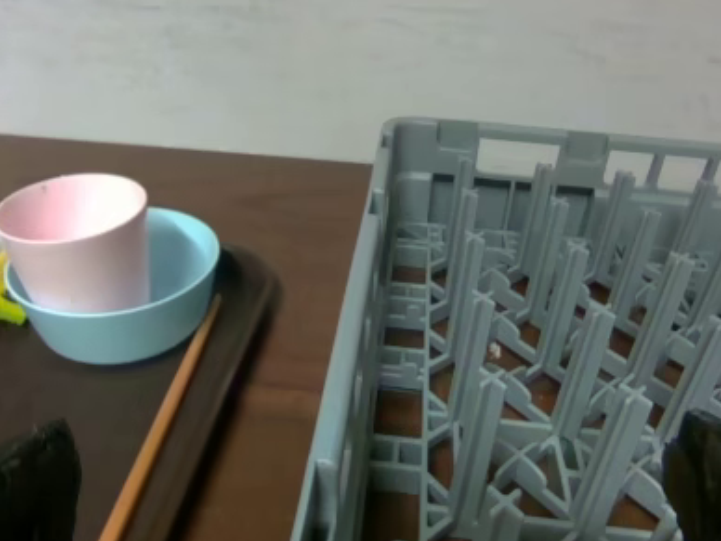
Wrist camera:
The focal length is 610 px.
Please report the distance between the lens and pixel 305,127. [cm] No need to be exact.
Close to 60 centimetres.

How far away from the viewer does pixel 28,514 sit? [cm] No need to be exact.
Depth: 8 centimetres.

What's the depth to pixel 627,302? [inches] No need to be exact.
It's 16 inches away.

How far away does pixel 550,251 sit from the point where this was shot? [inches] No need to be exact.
Around 15 inches.

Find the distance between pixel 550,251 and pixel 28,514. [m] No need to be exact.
The distance is about 0.35 metres.

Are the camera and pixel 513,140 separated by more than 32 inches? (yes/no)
no

